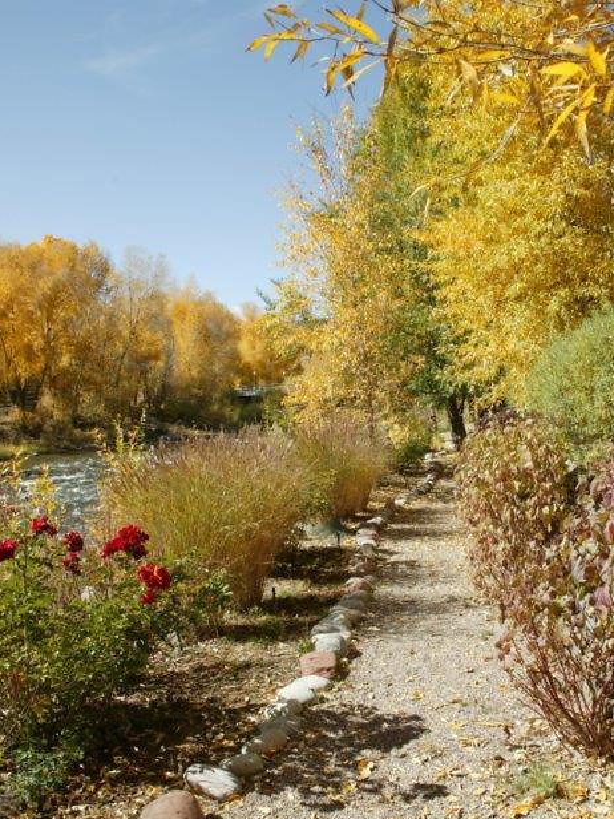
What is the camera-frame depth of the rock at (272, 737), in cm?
397.9
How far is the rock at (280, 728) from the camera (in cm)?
414.5
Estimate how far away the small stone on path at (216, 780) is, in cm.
357.4
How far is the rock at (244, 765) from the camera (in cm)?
372.0
